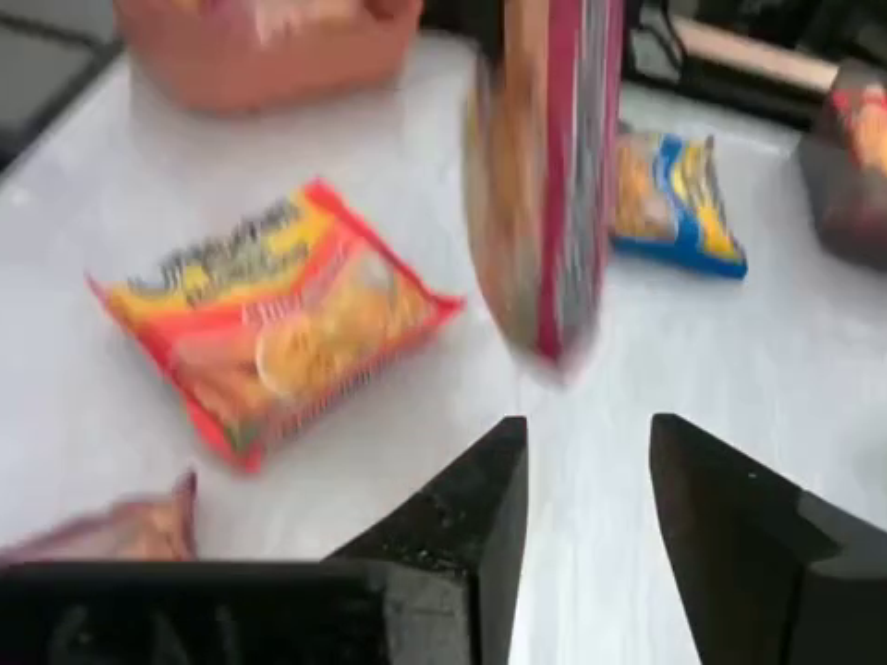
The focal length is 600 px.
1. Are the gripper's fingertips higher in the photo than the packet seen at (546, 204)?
No.
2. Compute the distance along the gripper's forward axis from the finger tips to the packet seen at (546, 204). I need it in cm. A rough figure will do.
8 cm.
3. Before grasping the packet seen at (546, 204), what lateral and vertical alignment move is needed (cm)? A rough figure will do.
Move the gripper 1 cm left and 3 cm up.
